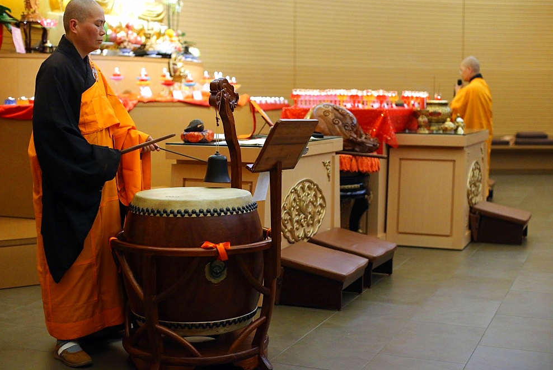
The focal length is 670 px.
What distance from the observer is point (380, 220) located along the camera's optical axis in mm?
5267

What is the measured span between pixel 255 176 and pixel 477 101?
14.5 feet

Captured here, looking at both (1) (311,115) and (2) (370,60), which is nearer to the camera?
(1) (311,115)

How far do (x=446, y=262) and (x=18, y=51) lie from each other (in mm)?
3883

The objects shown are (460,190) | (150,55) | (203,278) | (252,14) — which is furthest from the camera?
(252,14)

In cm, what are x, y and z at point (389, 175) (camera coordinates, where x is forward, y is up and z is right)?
(526, 7, 88)

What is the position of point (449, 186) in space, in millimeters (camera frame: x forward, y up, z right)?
(5135, -15, 1315)

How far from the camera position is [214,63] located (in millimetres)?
9553

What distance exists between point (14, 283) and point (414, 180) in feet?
9.67

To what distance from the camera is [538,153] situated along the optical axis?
10.2 meters

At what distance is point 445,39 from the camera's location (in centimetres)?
1057

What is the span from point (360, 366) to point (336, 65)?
8123 millimetres

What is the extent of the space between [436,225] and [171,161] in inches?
86.3

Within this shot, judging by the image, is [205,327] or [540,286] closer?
[205,327]

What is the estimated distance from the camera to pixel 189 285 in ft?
8.05

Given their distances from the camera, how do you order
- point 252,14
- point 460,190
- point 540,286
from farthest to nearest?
1. point 252,14
2. point 460,190
3. point 540,286

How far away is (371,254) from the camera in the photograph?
3972 millimetres

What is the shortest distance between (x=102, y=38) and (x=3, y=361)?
4.63ft

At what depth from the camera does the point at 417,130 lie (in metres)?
5.48

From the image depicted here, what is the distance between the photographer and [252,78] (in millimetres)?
9953

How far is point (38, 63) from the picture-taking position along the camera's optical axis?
220 inches

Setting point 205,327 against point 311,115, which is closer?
point 205,327

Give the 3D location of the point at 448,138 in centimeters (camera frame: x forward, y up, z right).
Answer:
(506, 35, 129)
